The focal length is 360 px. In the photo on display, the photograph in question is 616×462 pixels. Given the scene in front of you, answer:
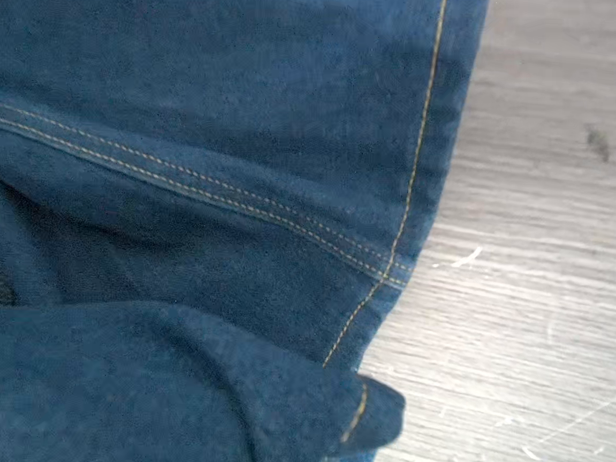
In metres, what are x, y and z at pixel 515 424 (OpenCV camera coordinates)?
(0.090, 0.080, 0.169)

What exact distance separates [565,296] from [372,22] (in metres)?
0.128

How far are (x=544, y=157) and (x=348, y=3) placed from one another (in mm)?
93

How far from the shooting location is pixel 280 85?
14.2 cm

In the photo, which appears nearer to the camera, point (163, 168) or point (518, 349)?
point (163, 168)

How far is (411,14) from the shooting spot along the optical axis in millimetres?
140

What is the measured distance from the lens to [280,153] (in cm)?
14.4

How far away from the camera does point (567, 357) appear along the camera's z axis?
162mm

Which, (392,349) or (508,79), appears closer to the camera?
(508,79)

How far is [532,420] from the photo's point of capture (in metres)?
0.168

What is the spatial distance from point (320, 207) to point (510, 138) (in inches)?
3.03

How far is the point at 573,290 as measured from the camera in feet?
0.518

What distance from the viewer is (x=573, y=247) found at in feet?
0.509

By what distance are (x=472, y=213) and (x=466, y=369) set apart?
0.065 metres

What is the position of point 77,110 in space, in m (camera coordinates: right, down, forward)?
(-0.099, -0.048, 0.145)

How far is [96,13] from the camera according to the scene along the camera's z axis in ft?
0.465

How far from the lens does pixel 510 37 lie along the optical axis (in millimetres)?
144

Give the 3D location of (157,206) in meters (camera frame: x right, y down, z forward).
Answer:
(-0.063, -0.009, 0.142)

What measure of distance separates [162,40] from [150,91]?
2.0cm

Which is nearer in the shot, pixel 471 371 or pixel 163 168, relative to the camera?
pixel 163 168

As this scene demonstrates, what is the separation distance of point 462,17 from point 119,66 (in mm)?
136
